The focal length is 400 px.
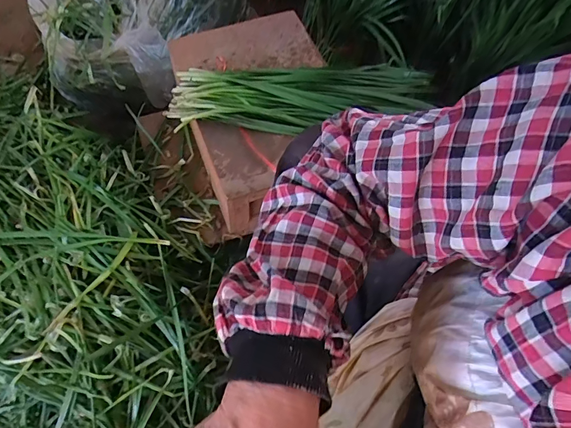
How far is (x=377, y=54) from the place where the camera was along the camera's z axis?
0.94m

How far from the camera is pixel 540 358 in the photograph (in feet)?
0.67

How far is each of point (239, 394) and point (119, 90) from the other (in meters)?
0.75

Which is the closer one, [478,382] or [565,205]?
[565,205]

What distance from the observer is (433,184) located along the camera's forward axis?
0.893 ft

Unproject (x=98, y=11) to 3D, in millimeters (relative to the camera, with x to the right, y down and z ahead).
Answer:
(-374, -406, 772)

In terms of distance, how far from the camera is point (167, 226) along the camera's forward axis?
69.2 cm

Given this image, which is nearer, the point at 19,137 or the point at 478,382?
the point at 478,382

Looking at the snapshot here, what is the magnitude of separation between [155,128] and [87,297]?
362mm

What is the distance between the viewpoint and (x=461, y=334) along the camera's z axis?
0.29m

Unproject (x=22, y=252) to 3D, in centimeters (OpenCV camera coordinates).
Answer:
(-44.0, 6.4, 63.5)

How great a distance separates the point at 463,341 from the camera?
0.929 ft

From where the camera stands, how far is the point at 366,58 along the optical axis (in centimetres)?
97.3

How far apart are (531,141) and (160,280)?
1.913 feet

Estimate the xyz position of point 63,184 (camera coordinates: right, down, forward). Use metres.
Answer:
(-0.388, -0.052, 0.670)

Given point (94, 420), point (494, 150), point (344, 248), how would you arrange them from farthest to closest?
1. point (94, 420)
2. point (344, 248)
3. point (494, 150)

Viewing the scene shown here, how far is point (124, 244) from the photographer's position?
651mm

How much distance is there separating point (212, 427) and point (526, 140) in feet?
0.77

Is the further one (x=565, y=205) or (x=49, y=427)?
(x=49, y=427)

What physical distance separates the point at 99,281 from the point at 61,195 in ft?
0.56

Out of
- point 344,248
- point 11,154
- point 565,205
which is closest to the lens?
point 565,205

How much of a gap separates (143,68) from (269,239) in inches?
24.81

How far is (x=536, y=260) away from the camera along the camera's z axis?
0.675ft
